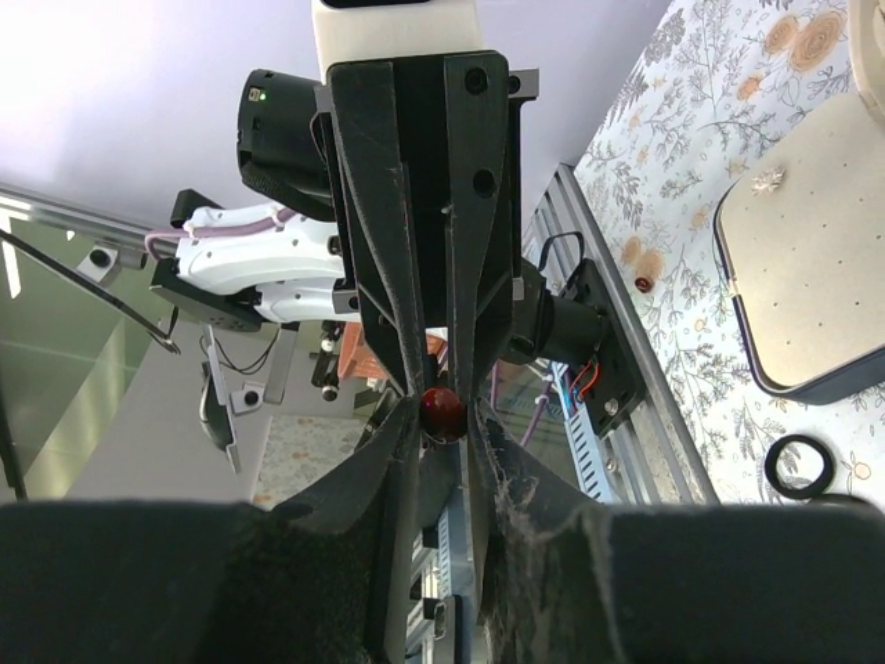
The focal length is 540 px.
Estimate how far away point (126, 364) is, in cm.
315.3
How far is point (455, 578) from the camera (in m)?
0.74
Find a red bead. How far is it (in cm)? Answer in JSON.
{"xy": [444, 414], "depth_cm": 13.9}
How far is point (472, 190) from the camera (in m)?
0.17
